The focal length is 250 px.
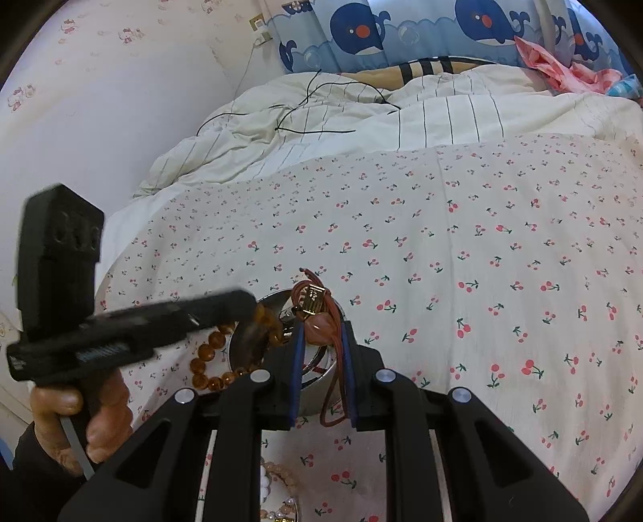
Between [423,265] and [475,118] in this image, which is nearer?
[423,265]

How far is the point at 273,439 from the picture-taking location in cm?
16.3

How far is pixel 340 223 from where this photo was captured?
1.053 feet

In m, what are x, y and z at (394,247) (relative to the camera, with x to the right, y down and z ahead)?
(0.077, -0.023, 0.257)

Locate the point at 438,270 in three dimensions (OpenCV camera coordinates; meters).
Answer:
(0.107, 0.001, 0.210)

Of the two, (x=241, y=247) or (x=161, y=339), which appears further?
(x=241, y=247)

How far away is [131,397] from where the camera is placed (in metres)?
0.24

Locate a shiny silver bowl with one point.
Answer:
(317,371)

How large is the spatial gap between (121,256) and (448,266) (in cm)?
53.2

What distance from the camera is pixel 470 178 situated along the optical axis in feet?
0.87

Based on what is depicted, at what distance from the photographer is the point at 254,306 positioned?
0.15 m

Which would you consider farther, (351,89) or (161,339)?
(351,89)

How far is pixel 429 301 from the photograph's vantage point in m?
0.20

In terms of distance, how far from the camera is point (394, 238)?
26.6 centimetres

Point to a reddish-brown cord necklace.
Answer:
(321, 321)

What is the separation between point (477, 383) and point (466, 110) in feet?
1.66

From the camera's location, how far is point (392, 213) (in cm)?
29.5

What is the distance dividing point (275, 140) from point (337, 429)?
29.45 inches

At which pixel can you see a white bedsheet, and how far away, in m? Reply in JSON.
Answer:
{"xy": [462, 249], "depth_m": 0.213}

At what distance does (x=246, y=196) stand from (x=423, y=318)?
459mm
